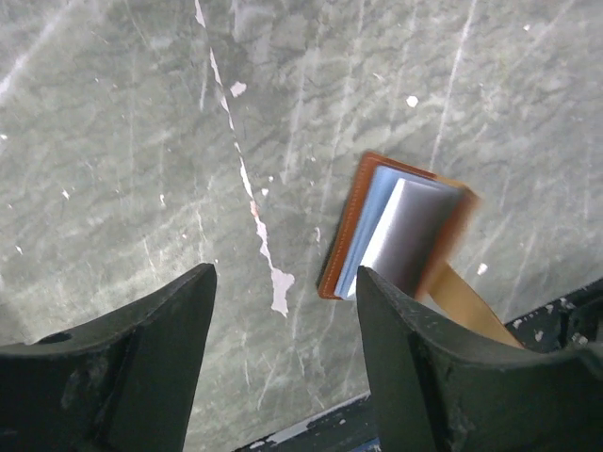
What's the lateral misalignment of the brown leather-look bifold card holder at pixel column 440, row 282 relative to the jaws? Measure in centimetres.
right 10.4
Along the gripper's pointing direction, would the brown leather-look bifold card holder lie beyond a 3 centimetres advance?
yep
